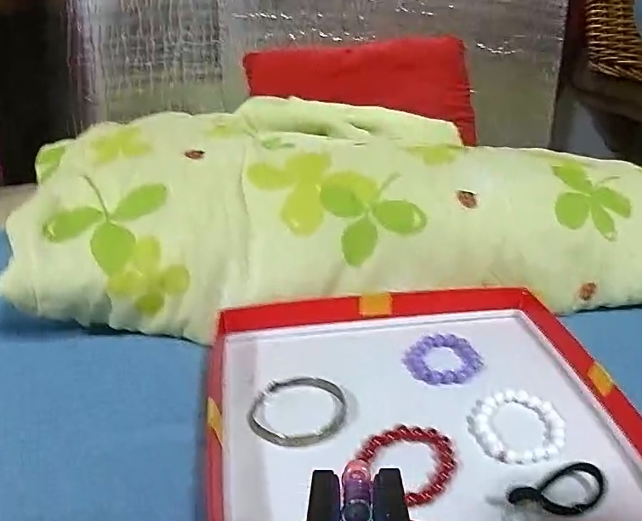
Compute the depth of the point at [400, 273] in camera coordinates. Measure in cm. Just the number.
43.5
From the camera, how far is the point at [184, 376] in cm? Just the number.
37.8
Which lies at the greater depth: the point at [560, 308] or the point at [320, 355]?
point at [560, 308]
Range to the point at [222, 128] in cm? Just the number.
56.3
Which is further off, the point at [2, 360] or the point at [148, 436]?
point at [2, 360]
